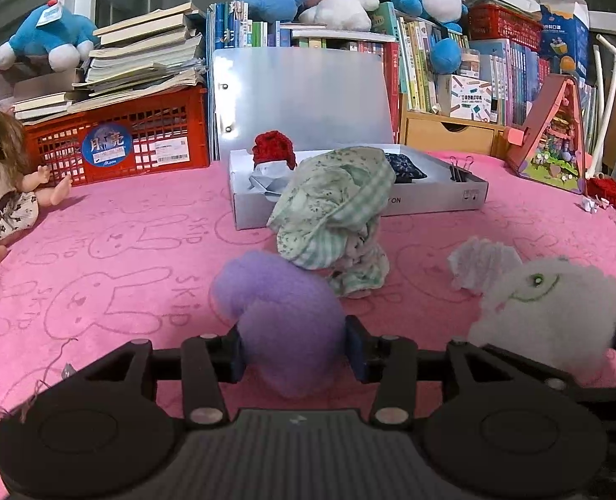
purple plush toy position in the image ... <283, 316>
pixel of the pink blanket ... <131, 259>
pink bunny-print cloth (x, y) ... <111, 254>
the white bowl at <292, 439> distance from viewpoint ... White bowl not found
